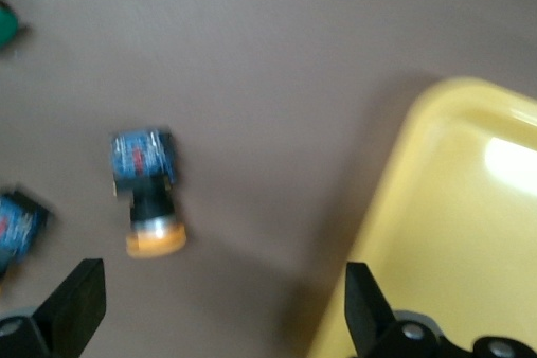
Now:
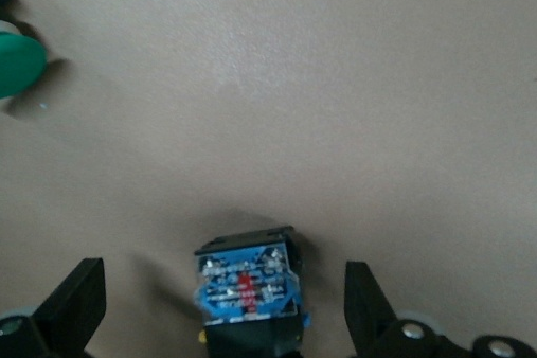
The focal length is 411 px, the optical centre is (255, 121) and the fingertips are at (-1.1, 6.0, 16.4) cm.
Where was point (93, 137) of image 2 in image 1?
[49, 76]
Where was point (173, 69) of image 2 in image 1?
[100, 35]
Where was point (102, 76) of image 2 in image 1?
[54, 37]
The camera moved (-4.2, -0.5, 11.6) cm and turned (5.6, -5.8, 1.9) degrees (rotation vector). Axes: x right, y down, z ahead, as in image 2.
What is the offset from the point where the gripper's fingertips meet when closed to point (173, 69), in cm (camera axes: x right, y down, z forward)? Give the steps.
Same point in image 1: (100, 35)
Lens distortion: small
Corrected for the turn = (100, 35) rotated by (-5.6, 5.8, -1.9) degrees = (146, 83)
Parallax in x = 146 - 173 = -27 px
Pixels from centre = 146 - 255 = -109 px
Depth = (focal length * move right - pixels from centre * move ahead) / parallax = (411 * (-4.2) - (-109) * 11.6) / (-27) = (-1726.2 - (-1264.4)) / (-27) = -461.8 / (-27) = 17.1 cm
Right of the camera = (x - centre x) * depth / focal length = (173 - 255) * 17.1 / 411 = -3.4 cm
Down from the camera = (y - centre y) * depth / focal length = (69 - 121) * 17.1 / 411 = -2.2 cm
From the fingertips = (right, down, depth) - fingertips = (-3.4, -2.2, 17.1) - (-1.1, 6.0, 16.4) = (-2.3, -8.2, 0.7) cm
Is that point where the fingertips would close? no
